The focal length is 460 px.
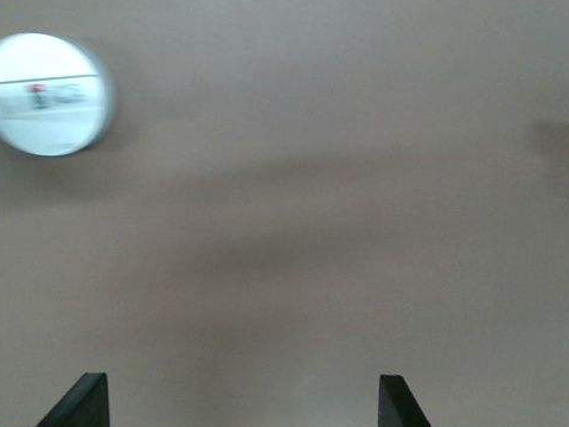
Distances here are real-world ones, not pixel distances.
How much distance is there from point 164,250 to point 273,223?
0.131 meters

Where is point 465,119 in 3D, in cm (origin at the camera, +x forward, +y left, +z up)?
(50.0, -19.5, 10.2)

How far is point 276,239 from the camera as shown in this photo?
53.2 cm

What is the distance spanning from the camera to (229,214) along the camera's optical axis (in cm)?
52.1

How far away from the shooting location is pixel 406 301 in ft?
1.852

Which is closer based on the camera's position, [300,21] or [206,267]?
[300,21]

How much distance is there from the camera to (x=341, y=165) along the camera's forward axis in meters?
0.509

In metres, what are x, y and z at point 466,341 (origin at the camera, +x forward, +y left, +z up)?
(0.585, -0.230, -0.161)

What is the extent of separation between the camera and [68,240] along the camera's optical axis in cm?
52.2

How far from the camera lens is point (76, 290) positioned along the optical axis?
542mm

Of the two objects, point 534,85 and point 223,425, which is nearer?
point 534,85

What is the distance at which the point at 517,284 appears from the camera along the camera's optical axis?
1.849 ft

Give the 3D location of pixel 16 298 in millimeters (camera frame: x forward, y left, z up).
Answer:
(542, 323, -102)

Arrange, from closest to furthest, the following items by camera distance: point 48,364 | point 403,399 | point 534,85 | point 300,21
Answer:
1. point 403,399
2. point 300,21
3. point 534,85
4. point 48,364

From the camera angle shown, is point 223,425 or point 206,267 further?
point 223,425

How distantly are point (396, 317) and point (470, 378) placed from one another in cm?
14.0

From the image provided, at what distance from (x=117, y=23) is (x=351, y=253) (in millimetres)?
353

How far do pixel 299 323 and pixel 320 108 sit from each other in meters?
0.259

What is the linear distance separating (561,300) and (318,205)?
0.331 metres

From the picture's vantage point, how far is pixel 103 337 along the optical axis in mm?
562

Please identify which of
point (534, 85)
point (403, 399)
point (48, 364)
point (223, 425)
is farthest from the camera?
point (223, 425)

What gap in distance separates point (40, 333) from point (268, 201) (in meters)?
0.329

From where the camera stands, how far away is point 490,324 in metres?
0.579
